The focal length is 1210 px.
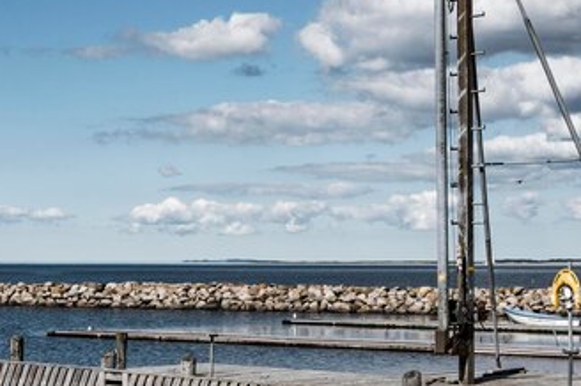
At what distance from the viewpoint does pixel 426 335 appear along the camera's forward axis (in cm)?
6538

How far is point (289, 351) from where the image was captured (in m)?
63.0

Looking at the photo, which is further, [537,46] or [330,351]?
[330,351]

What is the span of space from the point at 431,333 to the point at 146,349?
15.4 m

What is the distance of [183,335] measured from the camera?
49272mm

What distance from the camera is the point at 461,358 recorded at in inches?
1193

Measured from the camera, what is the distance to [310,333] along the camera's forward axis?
69.9 meters

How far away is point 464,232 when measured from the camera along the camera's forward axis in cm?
3065

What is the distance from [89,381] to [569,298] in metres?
14.1

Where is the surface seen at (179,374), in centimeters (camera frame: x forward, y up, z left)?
(3185, -480, 293)

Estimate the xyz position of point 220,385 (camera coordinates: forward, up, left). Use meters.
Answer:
(30.52, -4.86, 1.77)

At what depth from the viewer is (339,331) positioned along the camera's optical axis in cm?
7196

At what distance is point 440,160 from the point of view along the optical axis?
30.5 m

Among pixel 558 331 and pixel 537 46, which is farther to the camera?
pixel 558 331

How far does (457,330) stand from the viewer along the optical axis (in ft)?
100

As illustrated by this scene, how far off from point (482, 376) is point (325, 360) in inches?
1016

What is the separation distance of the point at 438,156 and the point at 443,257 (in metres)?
2.56

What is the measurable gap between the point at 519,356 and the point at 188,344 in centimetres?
2399

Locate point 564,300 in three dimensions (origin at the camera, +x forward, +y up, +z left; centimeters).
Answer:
(2606, -227, -577)

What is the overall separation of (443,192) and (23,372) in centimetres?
1389
